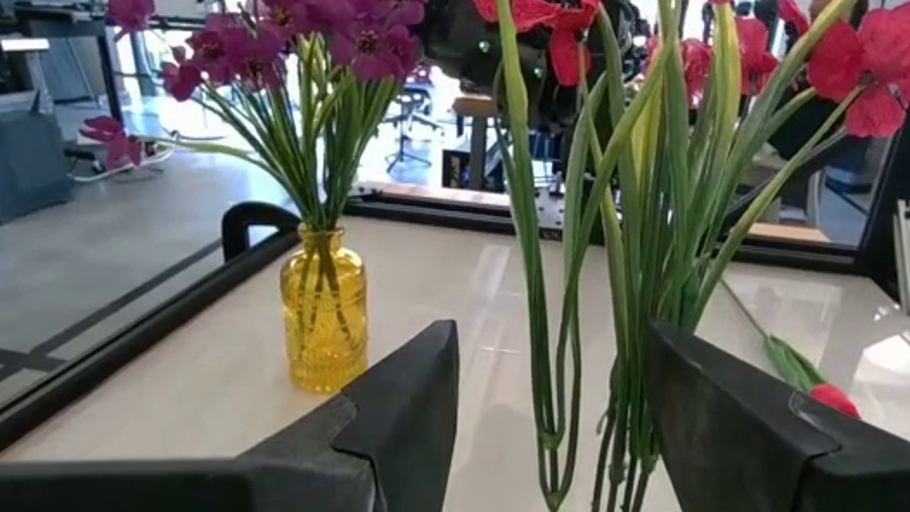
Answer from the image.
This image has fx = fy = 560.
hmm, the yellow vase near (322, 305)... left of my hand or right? left
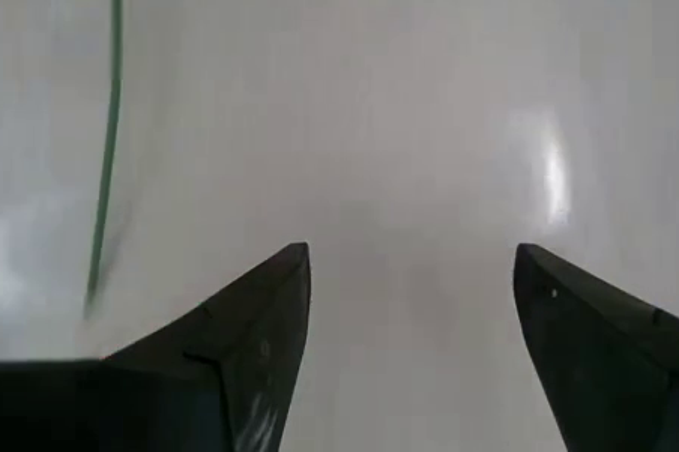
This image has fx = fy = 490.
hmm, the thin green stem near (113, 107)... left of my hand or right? left
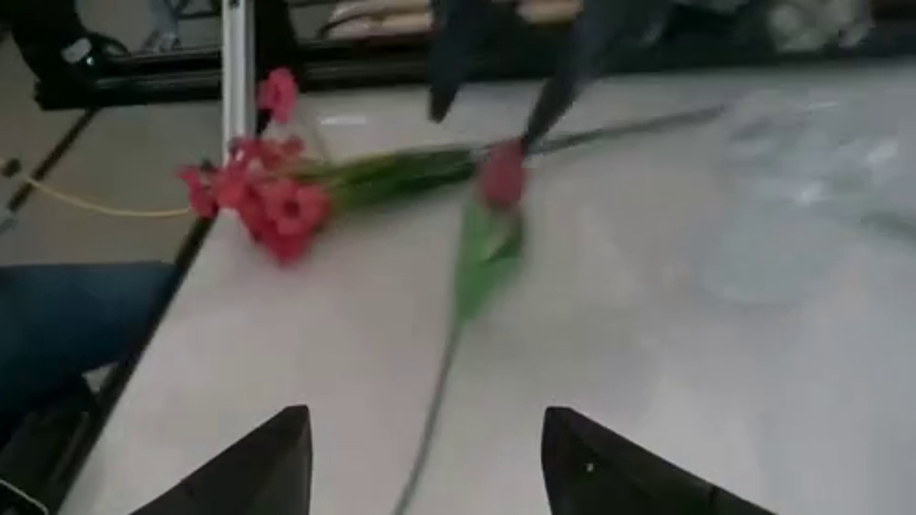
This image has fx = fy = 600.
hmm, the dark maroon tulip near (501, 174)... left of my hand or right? right
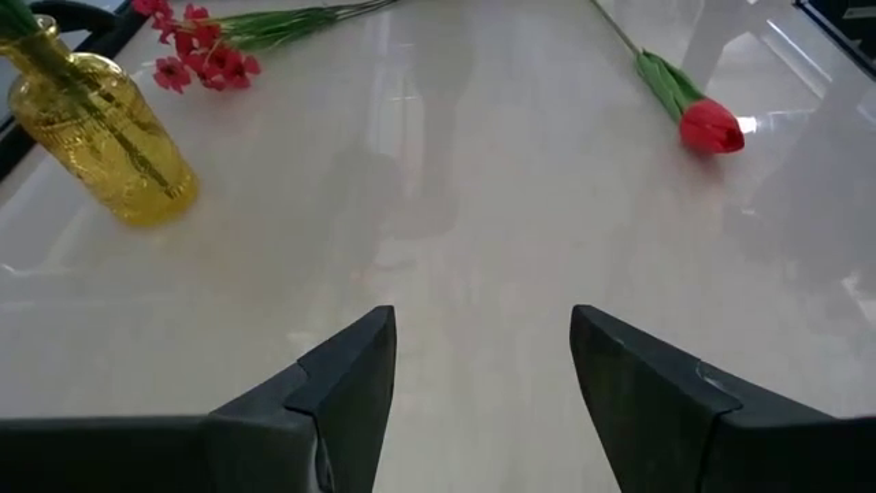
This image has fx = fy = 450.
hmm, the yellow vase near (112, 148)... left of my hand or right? left
